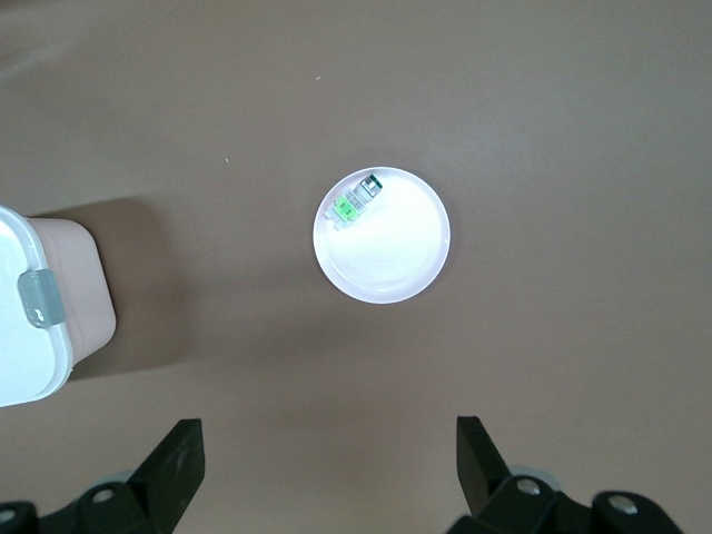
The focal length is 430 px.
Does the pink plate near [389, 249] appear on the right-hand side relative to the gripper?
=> yep
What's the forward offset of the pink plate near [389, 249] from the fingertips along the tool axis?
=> 17 in
